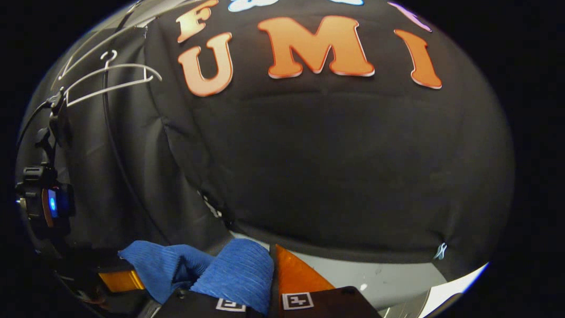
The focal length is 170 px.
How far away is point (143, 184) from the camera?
1.902 feet

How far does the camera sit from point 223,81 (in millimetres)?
555

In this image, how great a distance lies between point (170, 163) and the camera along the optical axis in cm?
72.6

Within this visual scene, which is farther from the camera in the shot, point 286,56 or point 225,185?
point 225,185

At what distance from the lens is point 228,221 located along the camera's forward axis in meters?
1.039

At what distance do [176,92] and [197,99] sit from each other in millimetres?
125

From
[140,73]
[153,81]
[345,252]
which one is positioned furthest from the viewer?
[345,252]

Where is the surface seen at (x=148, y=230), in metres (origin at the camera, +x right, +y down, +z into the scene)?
(-0.661, 0.389, 0.567)

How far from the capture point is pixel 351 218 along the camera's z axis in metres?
0.693

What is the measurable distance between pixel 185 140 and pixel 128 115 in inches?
13.77

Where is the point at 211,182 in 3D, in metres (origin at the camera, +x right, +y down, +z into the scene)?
(-0.413, 0.154, 0.915)

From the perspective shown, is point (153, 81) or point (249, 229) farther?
point (249, 229)

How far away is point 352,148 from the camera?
0.581m

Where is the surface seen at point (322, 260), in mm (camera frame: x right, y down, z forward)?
(252, 650, 798)

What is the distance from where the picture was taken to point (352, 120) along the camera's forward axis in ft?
1.787

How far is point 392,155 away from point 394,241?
0.534 meters

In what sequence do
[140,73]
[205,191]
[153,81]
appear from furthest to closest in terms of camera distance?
1. [205,191]
2. [153,81]
3. [140,73]

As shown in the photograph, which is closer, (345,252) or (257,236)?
(345,252)

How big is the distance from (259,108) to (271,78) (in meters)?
0.143

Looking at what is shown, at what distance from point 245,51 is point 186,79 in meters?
0.280

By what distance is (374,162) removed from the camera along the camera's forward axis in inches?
22.44

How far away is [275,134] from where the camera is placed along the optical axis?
2.105 ft

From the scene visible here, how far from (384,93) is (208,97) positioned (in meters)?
0.687
